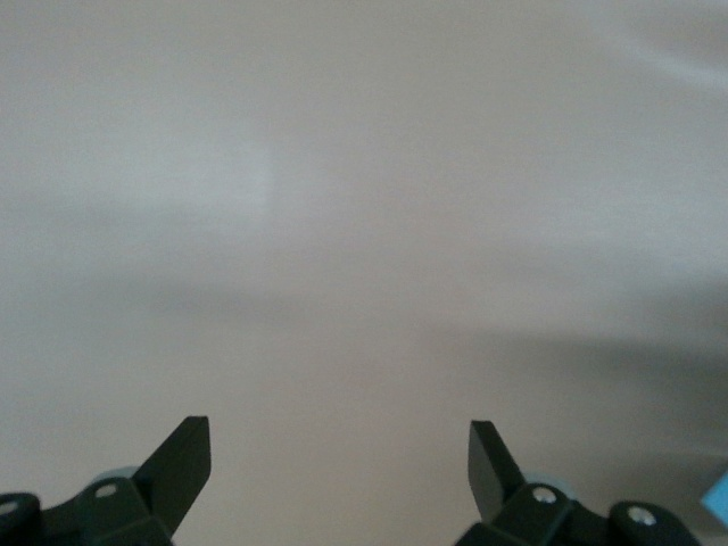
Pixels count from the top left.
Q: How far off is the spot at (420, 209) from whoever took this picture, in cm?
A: Roughly 44.1 centimetres.
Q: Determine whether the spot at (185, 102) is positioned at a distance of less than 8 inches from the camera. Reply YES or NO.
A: NO.
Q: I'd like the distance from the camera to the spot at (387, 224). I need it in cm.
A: Roughly 44.6 centimetres.
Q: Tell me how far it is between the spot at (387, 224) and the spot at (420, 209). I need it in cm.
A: Roughly 3.6 centimetres.
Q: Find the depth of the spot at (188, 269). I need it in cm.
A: Roughly 47.6 centimetres.
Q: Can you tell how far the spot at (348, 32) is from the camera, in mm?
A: Roughly 429 millimetres.
